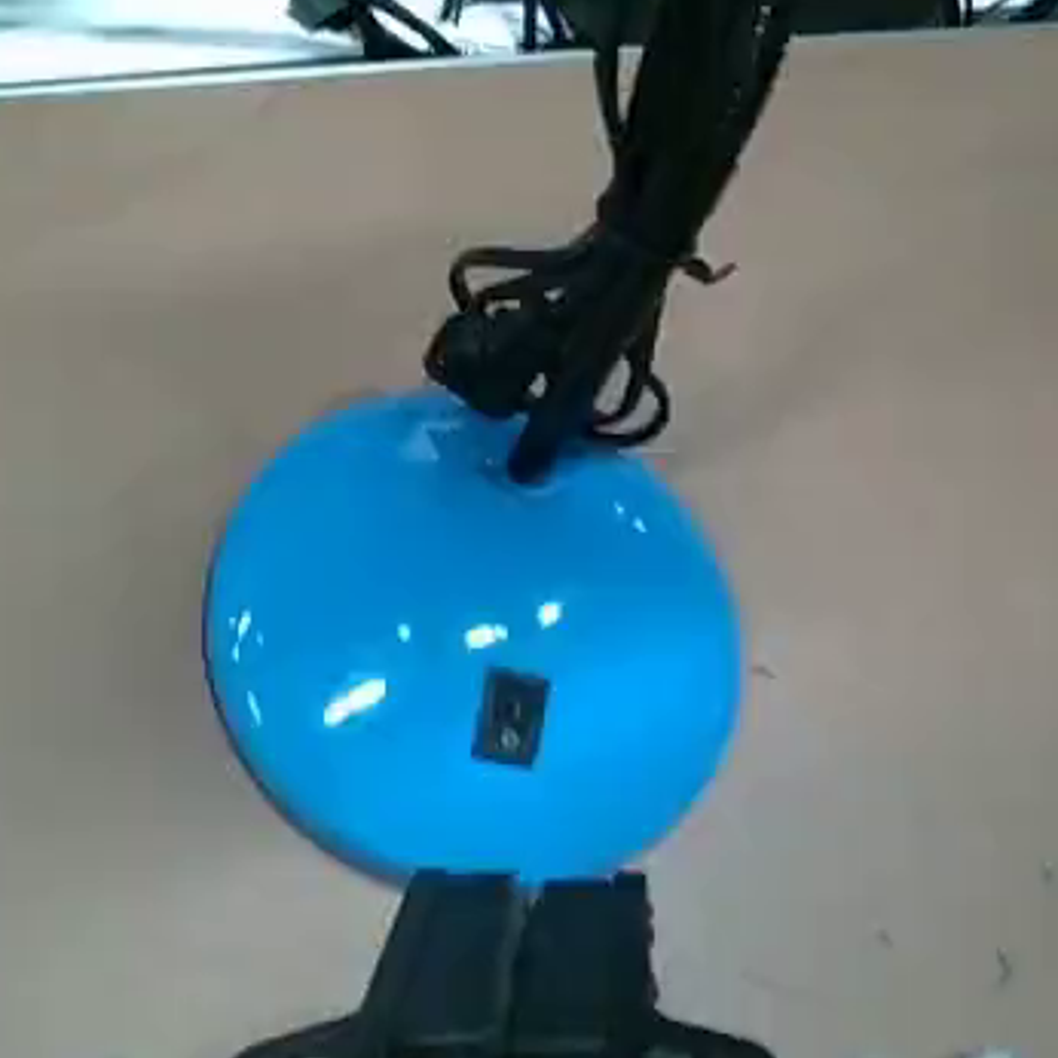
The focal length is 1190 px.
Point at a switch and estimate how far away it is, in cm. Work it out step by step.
Location: (506, 720)
Opposite edges: (503, 761), (518, 674)
Size in pixels = √((518 - 503)² + (761 - 674)²) = 88 px
Real size ≈ 2.0 cm
Distance from the camera = focal length · real size / size in pixels = 1190 · 2.0 / 88 = 27.0 cm
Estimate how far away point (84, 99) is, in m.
0.342
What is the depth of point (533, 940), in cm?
12.9
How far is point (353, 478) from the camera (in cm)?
30.3
